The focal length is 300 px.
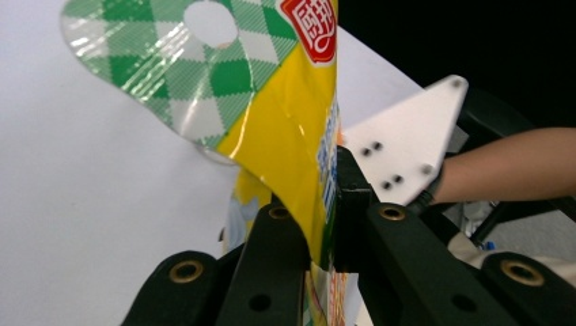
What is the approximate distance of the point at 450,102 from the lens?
16.7cm

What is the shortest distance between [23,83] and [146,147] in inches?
4.63

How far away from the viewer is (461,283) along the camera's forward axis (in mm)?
53

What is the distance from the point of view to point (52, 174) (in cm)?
24.0

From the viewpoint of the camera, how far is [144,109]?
0.297 m

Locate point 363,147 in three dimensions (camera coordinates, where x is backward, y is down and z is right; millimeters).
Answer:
(-166, -9, 42)

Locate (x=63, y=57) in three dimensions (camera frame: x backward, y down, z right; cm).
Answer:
(-28.7, -10.4, -22.1)

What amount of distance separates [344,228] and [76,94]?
11.90 inches

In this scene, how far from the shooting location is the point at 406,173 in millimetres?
162

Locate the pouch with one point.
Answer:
[285, 136]

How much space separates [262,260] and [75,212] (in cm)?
24.1

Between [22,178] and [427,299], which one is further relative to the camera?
[22,178]

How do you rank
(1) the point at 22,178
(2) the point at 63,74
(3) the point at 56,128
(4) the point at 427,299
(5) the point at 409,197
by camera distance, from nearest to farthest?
(4) the point at 427,299 < (5) the point at 409,197 < (1) the point at 22,178 < (3) the point at 56,128 < (2) the point at 63,74

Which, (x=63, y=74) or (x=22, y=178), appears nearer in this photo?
(x=22, y=178)

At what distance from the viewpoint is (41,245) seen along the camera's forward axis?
0.716 ft

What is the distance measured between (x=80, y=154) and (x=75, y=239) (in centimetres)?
7.5

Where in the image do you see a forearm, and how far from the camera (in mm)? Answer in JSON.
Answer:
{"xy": [510, 163], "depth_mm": 307}

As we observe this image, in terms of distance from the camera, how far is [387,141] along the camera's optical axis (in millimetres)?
165

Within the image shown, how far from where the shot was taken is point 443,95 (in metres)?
0.168
